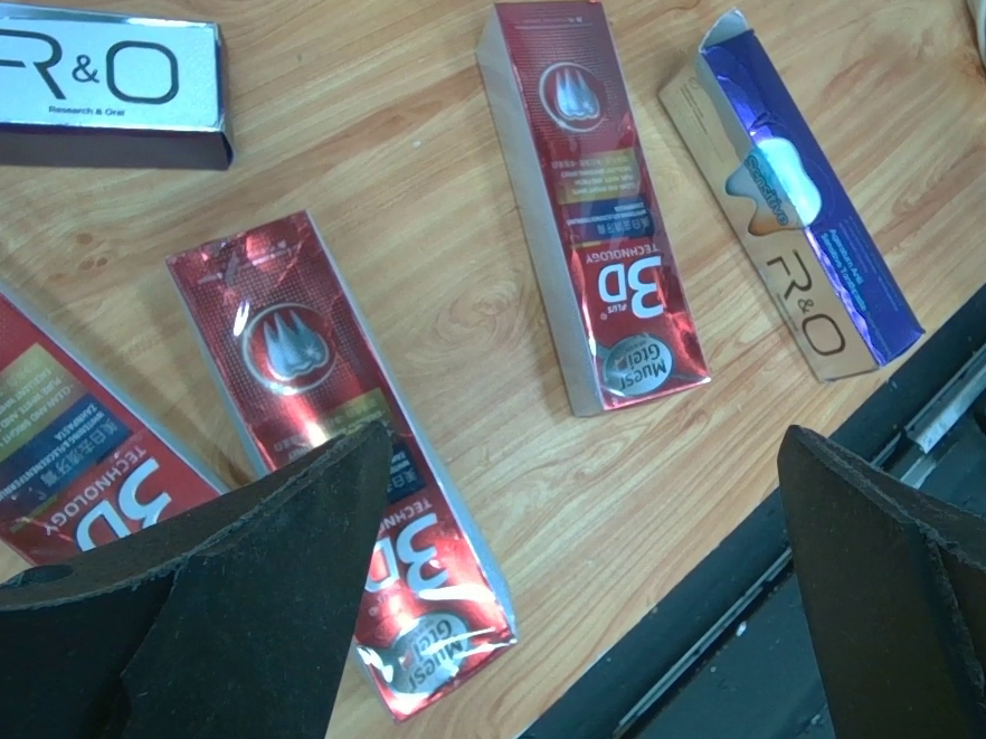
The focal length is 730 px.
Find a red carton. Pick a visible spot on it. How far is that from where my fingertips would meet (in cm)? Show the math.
Where the fingertips would meet: at (583, 447), depth ≈ 14.9 cm
Red carton: at (618, 315), depth ≈ 33.0 cm
Ahead = object depth − fingertip depth = 33.0 − 14.9 = 18.1 cm
Right of the fingertips ≈ 1.5 cm
Down from the fingertips ≈ -3.7 cm
Distance = √(ahead² + right² + down²) = √(18.1² + 1.5² + (-3.7)²) = 18.5 cm
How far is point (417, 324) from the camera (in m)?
0.335
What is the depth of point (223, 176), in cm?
31.5
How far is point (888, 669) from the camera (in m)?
0.096
